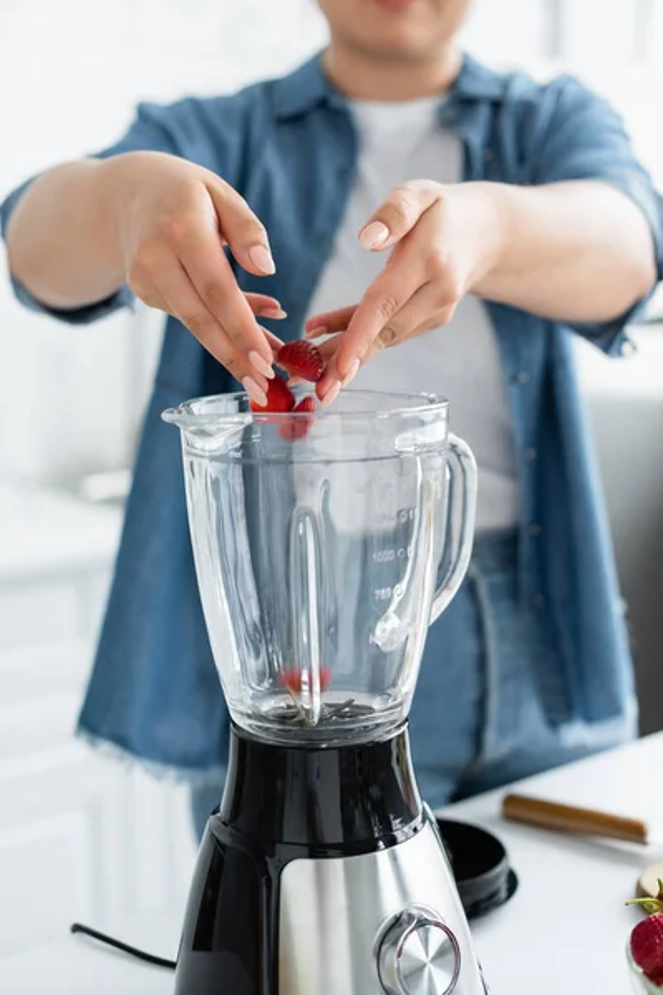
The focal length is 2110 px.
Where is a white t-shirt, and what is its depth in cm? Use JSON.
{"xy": [443, 347], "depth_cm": 181.2}
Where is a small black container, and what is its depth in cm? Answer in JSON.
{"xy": [478, 868], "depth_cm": 146.2}
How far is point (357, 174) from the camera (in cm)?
184.6
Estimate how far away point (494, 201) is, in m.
1.493
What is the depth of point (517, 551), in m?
1.844
